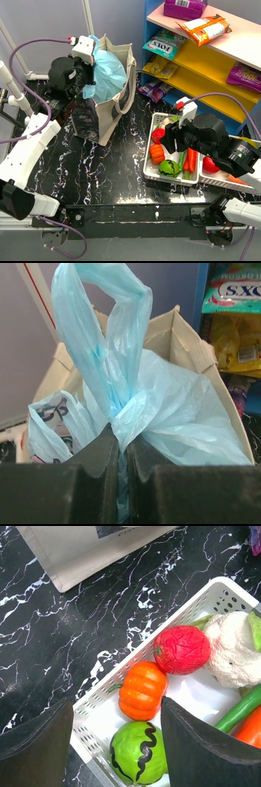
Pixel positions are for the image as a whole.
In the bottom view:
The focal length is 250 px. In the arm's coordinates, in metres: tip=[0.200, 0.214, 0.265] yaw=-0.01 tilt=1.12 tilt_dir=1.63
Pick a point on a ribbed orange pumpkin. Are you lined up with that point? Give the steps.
Ribbed orange pumpkin: pixel (142, 690)
Where the gripper would land if lowered straight down: (136, 717)
Offset right in the image ~ 0.010 m
Offset up in the image ~ 0.033 m
Image right, in the arm's axes = (cos(yaw), sin(yaw)) = (cos(-0.01), sin(-0.01)) = (1.000, -0.010)
Image up, in the arm's axes = (-sin(yaw), cos(yaw)) = (0.010, 1.000)
Move = offset right * image right + offset up * image up = 0.010 * (1.000, -0.010) + 0.033 * (0.010, 1.000) = (0.010, 0.033) m
Target = tip + move = (0.200, 0.214) + (0.010, 0.033) = (0.210, 0.247) m
Distance to move = sqrt(0.010**2 + 0.033**2) = 0.034 m
Lined up (within 0.02 m)? 0.034 >= 0.02, so no
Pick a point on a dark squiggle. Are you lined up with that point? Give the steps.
Dark squiggle: pixel (144, 750)
Where the gripper would land if lowered straight down: (136, 717)
Offset right in the image ~ 0.009 m
Offset up in the image ~ -0.040 m
Image right, in the arm's axes = (cos(yaw), sin(yaw)) = (cos(-0.01), sin(-0.01)) = (1.000, -0.010)
Image up, in the arm's axes = (-sin(yaw), cos(yaw)) = (0.010, 1.000)
Move = offset right * image right + offset up * image up = 0.009 * (1.000, -0.010) + (-0.040) * (0.010, 1.000) = (0.009, -0.040) m
Target = tip + move = (0.200, 0.214) + (0.009, -0.040) = (0.209, 0.174) m
Distance to move = sqrt(0.009**2 + (-0.040)**2) = 0.041 m
Lined up (within 0.02 m)? 0.041 >= 0.02, so no
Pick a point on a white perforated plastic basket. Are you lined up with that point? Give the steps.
White perforated plastic basket: pixel (221, 587)
Where the gripper would land if lowered straight down: (136, 717)
Offset right in the image ~ 0.120 m
Offset up in the image ~ 0.169 m
Image right, in the arm's axes = (cos(yaw), sin(yaw)) = (cos(-0.01), sin(-0.01)) = (1.000, -0.010)
Image up, in the arm's axes = (-sin(yaw), cos(yaw)) = (0.010, 1.000)
Move = offset right * image right + offset up * image up = 0.120 * (1.000, -0.010) + 0.169 * (0.010, 1.000) = (0.122, 0.168) m
Target = tip + move = (0.200, 0.214) + (0.122, 0.168) = (0.322, 0.382) m
Distance to move = sqrt(0.122**2 + 0.168**2) = 0.208 m
Lined up (within 0.02 m)? 0.208 >= 0.02, so no
